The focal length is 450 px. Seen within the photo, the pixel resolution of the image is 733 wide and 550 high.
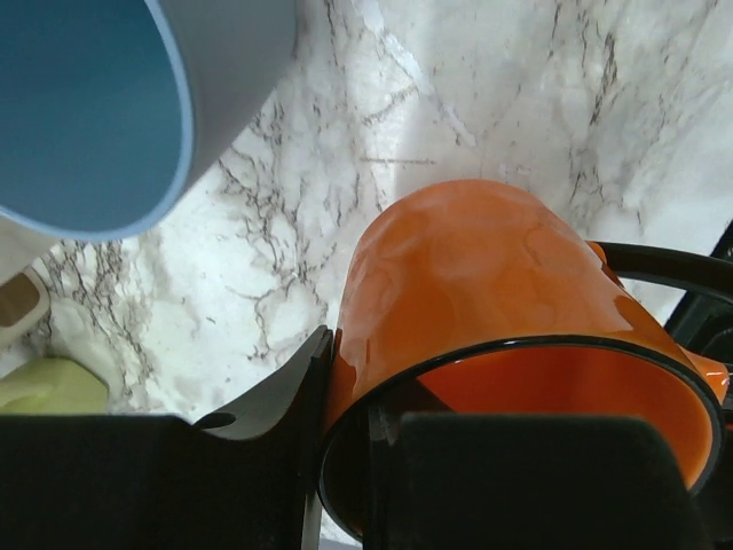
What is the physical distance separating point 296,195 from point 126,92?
8.2 centimetres

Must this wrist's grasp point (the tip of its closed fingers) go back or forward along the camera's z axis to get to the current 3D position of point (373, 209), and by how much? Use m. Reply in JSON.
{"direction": "forward", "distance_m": 0.058}

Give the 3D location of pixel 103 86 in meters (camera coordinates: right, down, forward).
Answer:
(-0.085, -0.062, 0.142)

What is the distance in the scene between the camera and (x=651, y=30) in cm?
14.8

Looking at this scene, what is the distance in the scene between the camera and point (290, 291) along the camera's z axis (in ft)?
0.81

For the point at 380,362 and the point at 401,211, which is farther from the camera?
the point at 401,211

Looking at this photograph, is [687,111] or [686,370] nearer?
[686,370]

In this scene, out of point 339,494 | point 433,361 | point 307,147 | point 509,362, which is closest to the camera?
point 433,361

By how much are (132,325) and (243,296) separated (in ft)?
0.30

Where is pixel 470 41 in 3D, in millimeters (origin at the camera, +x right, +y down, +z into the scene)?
(36, -86, 160)

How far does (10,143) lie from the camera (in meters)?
0.12

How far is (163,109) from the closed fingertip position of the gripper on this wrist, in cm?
10.0

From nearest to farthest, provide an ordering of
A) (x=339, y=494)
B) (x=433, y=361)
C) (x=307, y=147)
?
(x=433, y=361) → (x=339, y=494) → (x=307, y=147)

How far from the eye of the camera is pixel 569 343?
0.07m

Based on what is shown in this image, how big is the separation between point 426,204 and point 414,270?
0.03 m

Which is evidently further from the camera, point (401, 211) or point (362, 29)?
point (362, 29)

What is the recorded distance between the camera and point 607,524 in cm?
2.9

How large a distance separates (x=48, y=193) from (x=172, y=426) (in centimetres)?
10.9

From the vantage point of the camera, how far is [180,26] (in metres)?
0.08

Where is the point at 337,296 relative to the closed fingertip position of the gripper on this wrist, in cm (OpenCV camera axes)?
(-1.1, -1.0, 9.4)

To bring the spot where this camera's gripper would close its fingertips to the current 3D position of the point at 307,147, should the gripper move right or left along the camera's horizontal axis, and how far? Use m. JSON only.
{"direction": "left", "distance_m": 0.020}

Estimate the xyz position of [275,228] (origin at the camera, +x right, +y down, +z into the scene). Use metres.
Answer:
(-0.048, -0.026, 0.224)

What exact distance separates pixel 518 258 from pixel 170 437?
0.08 metres

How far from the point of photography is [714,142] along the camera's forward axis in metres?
0.16

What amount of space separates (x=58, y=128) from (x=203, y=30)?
0.07 metres

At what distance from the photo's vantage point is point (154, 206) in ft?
0.33

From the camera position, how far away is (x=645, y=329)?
0.267 feet
